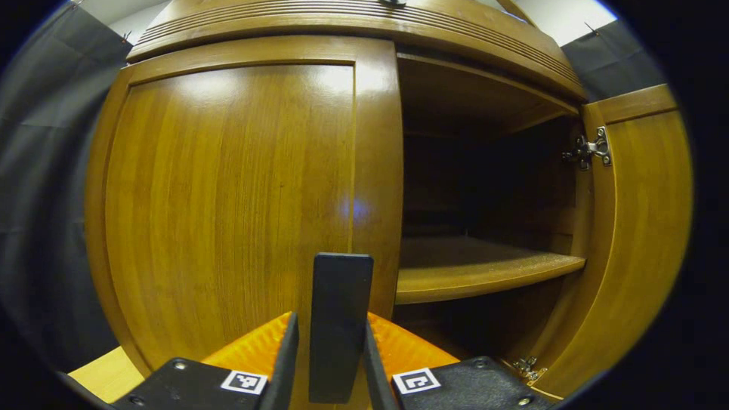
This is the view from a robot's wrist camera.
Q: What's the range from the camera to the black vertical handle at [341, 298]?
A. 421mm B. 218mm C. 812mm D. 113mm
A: D.
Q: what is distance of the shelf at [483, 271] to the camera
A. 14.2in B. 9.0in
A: B.
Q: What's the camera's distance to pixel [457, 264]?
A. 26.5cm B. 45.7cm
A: A.
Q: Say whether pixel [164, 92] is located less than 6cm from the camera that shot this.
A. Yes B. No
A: B.
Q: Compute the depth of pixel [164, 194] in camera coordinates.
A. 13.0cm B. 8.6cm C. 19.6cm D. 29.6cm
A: A.
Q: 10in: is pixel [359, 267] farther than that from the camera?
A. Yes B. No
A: B.
